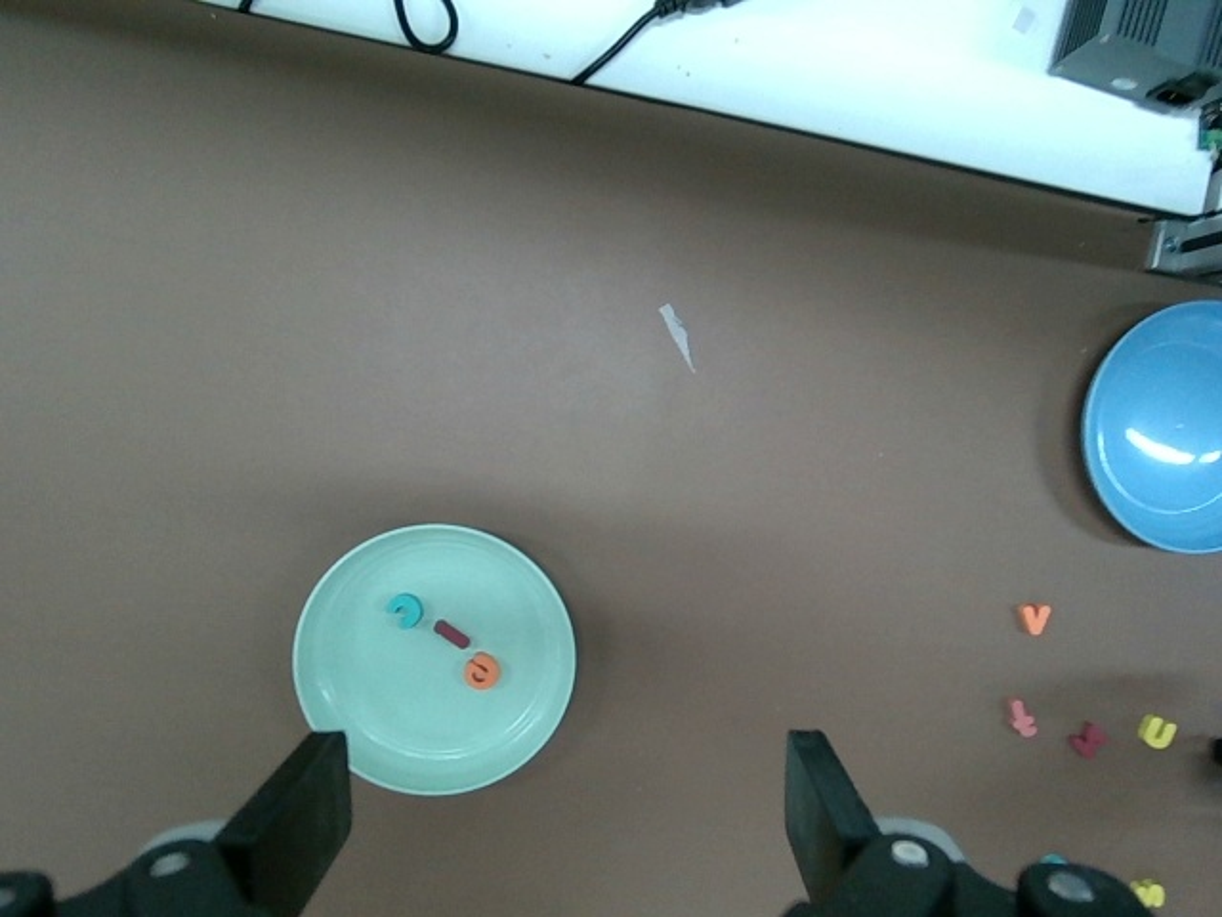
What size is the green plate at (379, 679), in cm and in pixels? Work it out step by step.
Physical size ~ 19.7 cm
Opposite edges: (294, 660), (575, 660)
Size in the image = 575 - 294 = 281 px
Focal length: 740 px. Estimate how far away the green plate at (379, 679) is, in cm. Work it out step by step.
Depth = focal length * physical size / size in the image = 740 * 19.7 / 281 = 51.9 cm
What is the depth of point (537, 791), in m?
0.564
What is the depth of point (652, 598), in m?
0.563
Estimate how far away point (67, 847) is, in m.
0.534
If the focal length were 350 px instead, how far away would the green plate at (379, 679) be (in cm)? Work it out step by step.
Depth = focal length * physical size / size in the image = 350 * 19.7 / 281 = 24.5 cm
